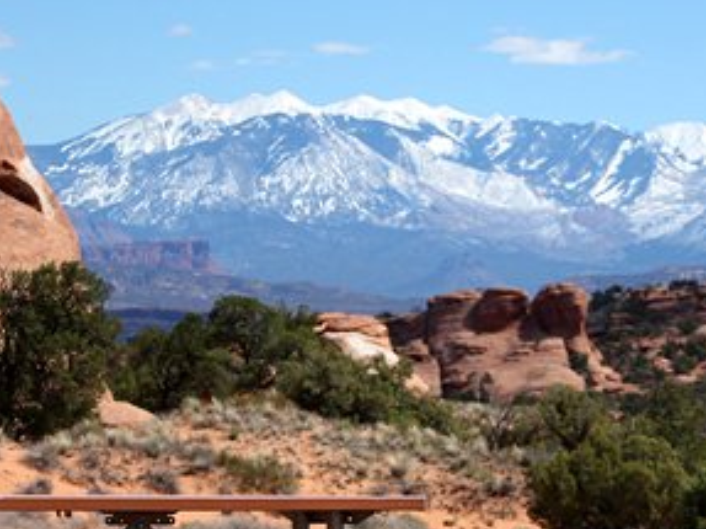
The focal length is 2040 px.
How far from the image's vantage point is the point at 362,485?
27.4 meters

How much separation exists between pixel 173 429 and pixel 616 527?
812 cm

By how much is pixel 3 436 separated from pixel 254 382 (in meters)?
10.6

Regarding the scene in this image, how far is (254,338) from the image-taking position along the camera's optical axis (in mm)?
39440

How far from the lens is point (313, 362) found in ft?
124

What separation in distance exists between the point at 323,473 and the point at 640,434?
185 inches

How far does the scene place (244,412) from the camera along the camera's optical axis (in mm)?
32759

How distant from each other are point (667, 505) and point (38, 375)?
34.4 ft

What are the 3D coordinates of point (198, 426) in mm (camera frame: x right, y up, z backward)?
(-2332, -2450, -30831)

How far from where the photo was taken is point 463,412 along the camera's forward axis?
145 ft

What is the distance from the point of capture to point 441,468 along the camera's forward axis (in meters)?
28.8

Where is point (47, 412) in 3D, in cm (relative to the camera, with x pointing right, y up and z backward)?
(-438, -213, -2953)

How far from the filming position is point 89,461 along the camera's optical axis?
2650cm

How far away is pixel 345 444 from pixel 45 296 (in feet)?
16.4

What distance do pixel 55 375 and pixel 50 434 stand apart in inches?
40.9

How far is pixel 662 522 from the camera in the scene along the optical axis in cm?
2362

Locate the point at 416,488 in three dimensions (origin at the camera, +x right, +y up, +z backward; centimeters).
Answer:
(84, -295, -2676)

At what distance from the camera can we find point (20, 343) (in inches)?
1193
